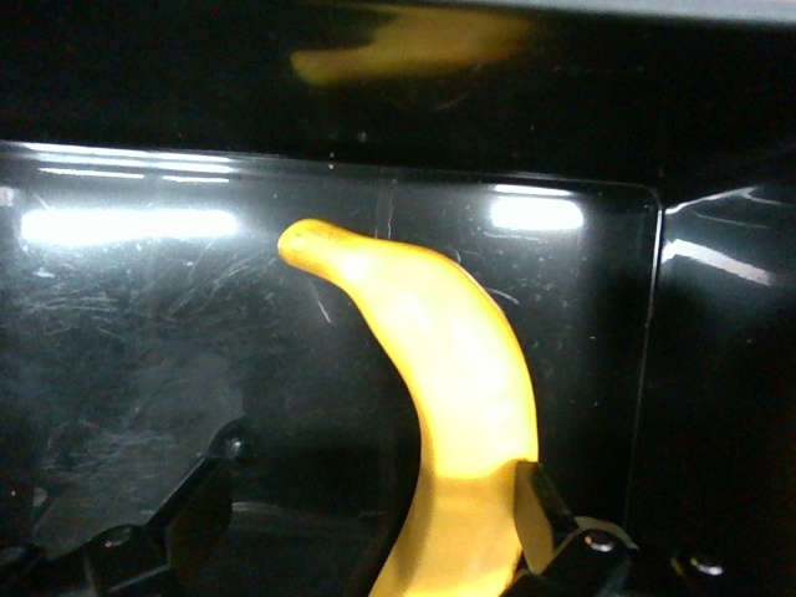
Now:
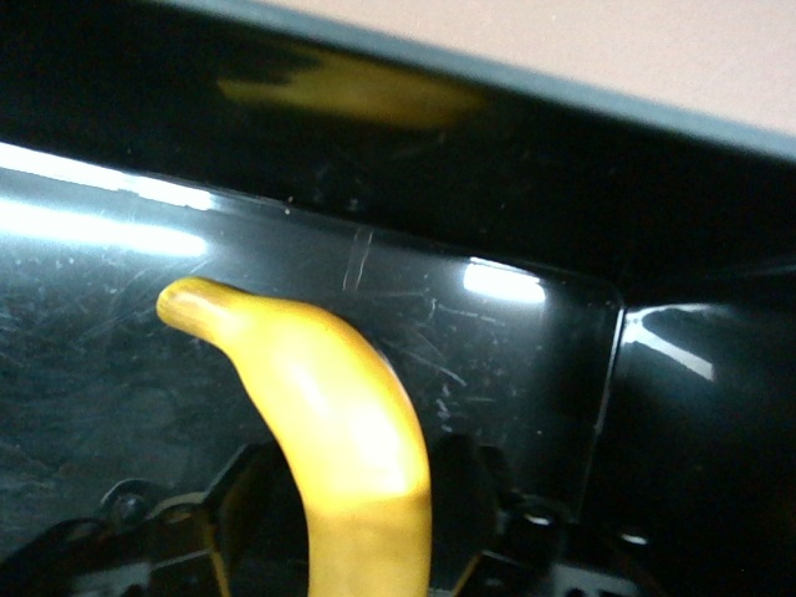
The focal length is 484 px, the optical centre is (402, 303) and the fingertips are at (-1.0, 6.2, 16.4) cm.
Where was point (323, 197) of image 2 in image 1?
[354, 146]
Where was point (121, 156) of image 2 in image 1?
[173, 140]
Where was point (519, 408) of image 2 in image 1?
[571, 317]
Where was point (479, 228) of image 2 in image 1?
[509, 152]
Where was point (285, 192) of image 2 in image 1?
[316, 147]
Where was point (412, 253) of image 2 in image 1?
[442, 187]
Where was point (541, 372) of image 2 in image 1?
[589, 280]
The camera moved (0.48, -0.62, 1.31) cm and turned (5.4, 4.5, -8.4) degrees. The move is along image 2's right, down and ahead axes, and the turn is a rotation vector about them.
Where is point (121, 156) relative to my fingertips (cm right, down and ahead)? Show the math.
Same point in image 1: (173, 140)
Lens distortion: small
With the camera's turn undone = (173, 140) rotated by (-5.4, -4.5, 8.4) degrees = (156, 150)
Shift in x = 156 - 121 = 35 px
Pixels from centre = 156 - 402 = -246 px
Depth = (focal length * move right - pixels from centre * move ahead) / shift = (484 * 0.48 - (-246) * 1.31) / 35 = (232.32 - (-322.26)) / 35 = 554.58 / 35 = 15.8 cm
Right of the camera ≈ -9.3 cm
Down from the camera ≈ -4.9 cm
Offset = (right, down, depth) - fingertips = (-9.3, -4.9, 15.8) - (-1.0, 6.2, 16.4) = (-8.3, -11.1, -0.6) cm
Between the fingers? no
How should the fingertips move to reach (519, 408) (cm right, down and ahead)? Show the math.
Same point in image 1: (571, 317)
Lens distortion: small
With the camera's turn undone = (571, 317) rotated by (-5.4, -4.5, 8.4) degrees = (524, 383)
Shift in y = 383 - 408 = -25 px
Pixels from centre = 383 - 303 = 80 px
Depth = (focal length * move down - pixels from centre * move ahead) / shift = (484 * (-0.62) - 80 * 1.31) / (-25) = (-300.08 - 104.8) / (-25) = -404.88 / (-25) = 16.2 cm
Right of the camera = (x - centre x) * depth / focal length = (519 - 402) * 16.2 / 484 = 3.9 cm
Down from the camera = (y - centre y) * depth / focal length = (408 - 303) * 16.2 / 484 = 3.5 cm
Offset = (right, down, depth) - fingertips = (3.9, 3.5, 16.2) - (-1.0, 6.2, 16.4) = (4.9, -2.7, -0.2) cm
Between the fingers? no
